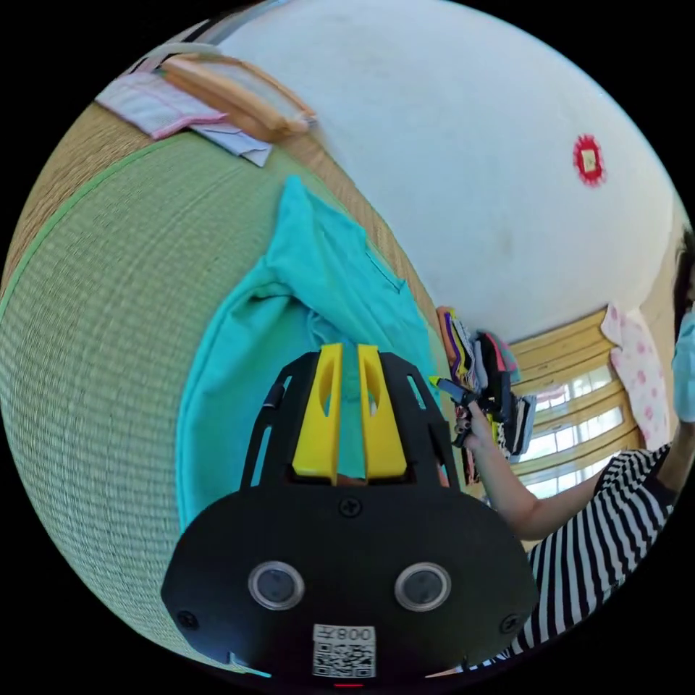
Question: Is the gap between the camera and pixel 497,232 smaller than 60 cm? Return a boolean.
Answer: False

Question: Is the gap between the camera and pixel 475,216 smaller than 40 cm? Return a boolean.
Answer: False

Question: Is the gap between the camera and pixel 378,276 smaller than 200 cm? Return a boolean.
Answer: True

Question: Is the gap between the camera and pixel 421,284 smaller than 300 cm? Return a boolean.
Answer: True

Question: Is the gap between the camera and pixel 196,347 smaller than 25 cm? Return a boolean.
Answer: True

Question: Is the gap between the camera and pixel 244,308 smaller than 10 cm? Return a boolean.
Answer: False

